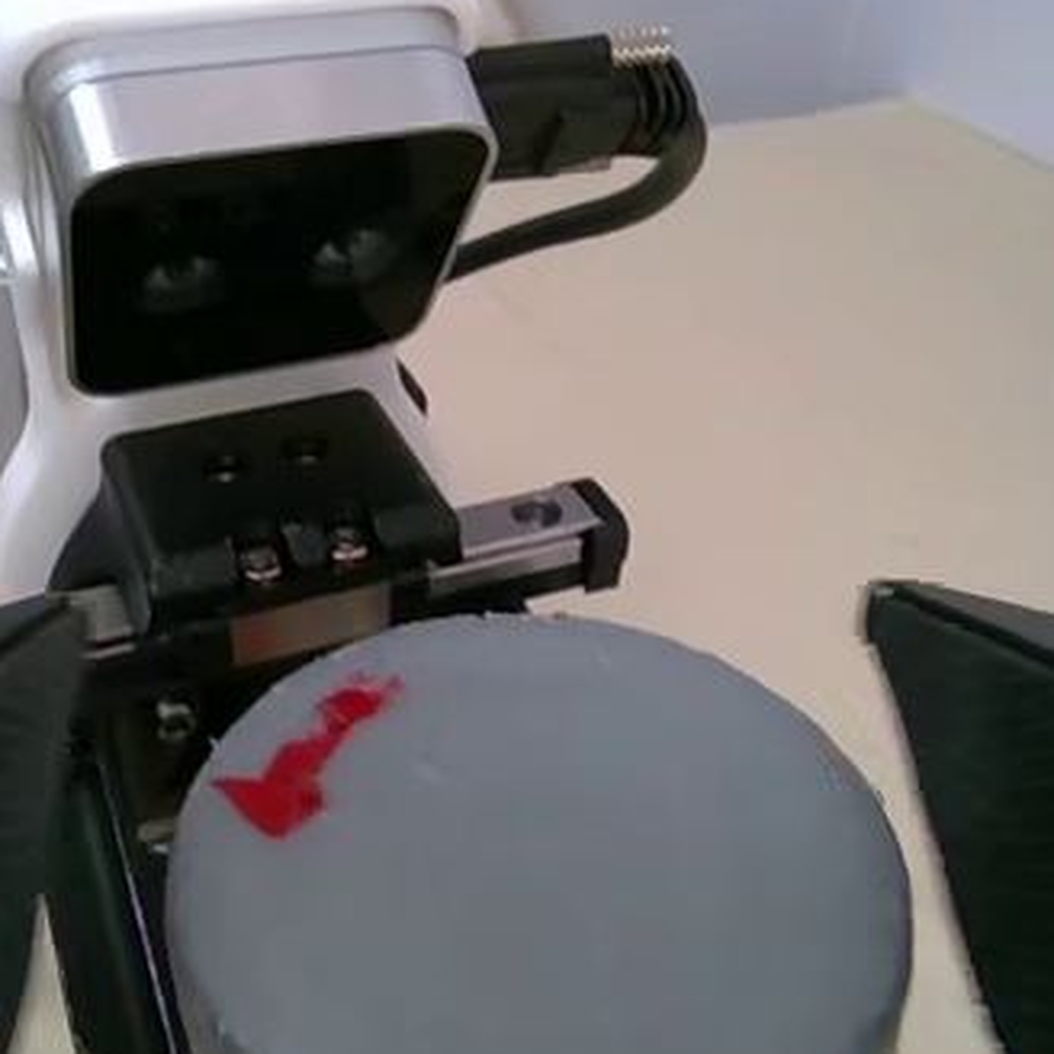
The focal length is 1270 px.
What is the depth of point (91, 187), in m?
0.109
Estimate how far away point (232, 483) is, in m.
0.144
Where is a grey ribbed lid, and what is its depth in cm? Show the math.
Position in the image: (551, 1000)
Edges: (171, 946), (907, 946)
Size in the image = 907 - 171 = 736 px
Physical size: about 4.6 cm
Distance = focal length * physical size / size in the image = 1270 * 4.6 / 736 = 7.9 cm
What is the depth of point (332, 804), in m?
0.086
